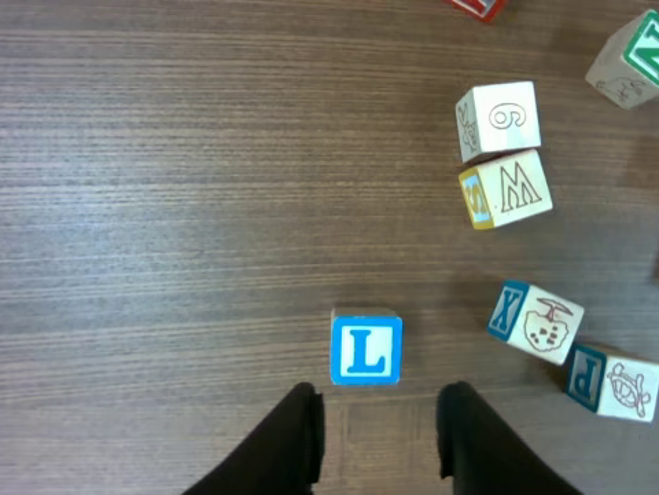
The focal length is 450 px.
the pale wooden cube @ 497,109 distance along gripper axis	142 millimeters
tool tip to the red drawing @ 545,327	135 millimeters
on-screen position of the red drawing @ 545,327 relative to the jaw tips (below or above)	above
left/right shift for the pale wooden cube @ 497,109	51 millimeters right
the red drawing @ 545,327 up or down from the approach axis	down
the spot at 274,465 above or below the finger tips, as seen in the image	below
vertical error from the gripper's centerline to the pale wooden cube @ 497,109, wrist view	40 millimeters up
